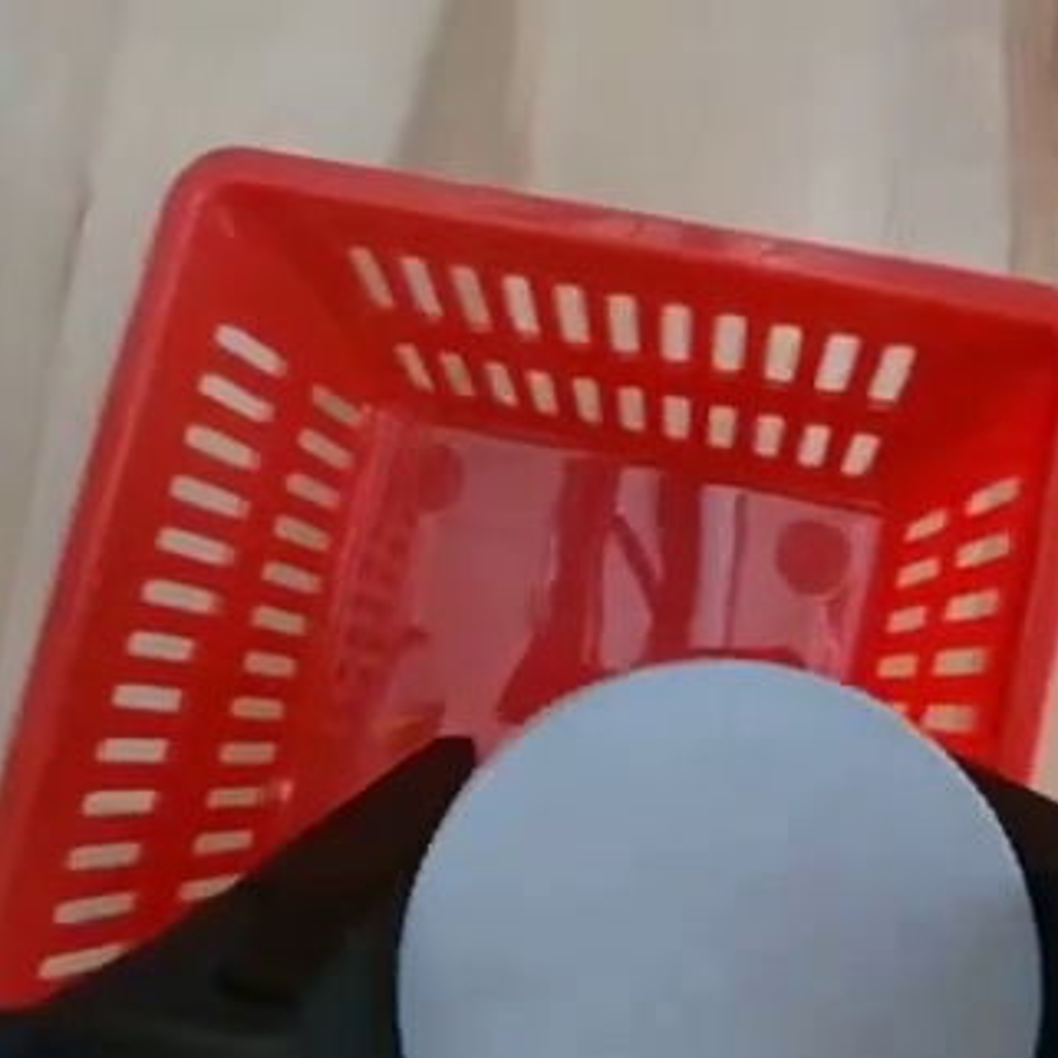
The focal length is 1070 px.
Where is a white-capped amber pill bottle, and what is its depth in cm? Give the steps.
Position in the image: (716, 908)
Endpoints: (403, 922), (1033, 922)
Apparent span = 1033 - 403 = 630 px
Physical span ~ 4.3 cm
Distance from the camera = focal length * physical span / apparent span = 1070 * 4.3 / 630 = 7.3 cm
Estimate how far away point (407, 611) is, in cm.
17.7
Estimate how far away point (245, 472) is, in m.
0.150
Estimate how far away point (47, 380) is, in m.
0.193
